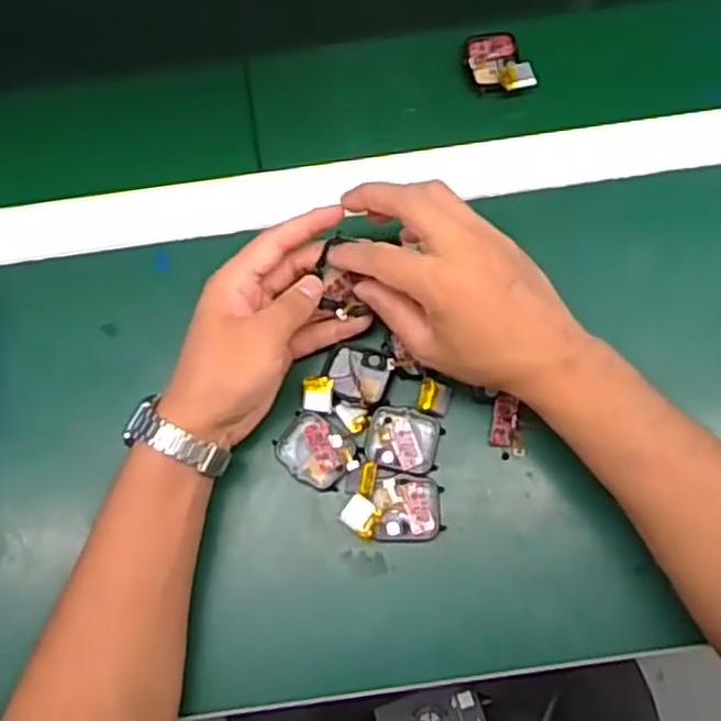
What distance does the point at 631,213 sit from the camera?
19.25 inches

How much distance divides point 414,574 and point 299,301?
0.175 meters

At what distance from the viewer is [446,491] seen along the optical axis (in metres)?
0.450

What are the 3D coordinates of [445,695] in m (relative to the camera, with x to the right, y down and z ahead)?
(0.060, 0.238, 0.528)

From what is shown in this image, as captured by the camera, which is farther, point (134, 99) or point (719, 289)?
point (134, 99)

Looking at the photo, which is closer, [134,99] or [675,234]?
[675,234]

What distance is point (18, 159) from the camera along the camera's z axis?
70.9 cm

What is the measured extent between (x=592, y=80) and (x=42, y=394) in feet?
1.408

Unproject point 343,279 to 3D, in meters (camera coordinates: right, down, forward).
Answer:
(-0.010, -0.048, 0.442)

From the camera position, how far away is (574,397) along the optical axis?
0.393m

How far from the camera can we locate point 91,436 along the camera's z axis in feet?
1.561

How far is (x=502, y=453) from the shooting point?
45.5cm

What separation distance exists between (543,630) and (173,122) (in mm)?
609

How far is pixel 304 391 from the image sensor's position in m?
0.454

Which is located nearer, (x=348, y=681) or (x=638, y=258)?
(x=348, y=681)

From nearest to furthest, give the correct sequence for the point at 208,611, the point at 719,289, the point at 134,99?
the point at 208,611 < the point at 719,289 < the point at 134,99

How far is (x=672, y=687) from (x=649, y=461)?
360 mm

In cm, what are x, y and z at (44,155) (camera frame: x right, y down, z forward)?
(-30.8, -20.0, 72.5)

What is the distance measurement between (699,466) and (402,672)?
0.199 meters

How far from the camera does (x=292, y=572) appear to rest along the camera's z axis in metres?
0.441

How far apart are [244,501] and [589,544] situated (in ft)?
0.680

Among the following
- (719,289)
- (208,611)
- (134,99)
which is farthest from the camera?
(134,99)

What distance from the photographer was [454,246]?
0.384 m
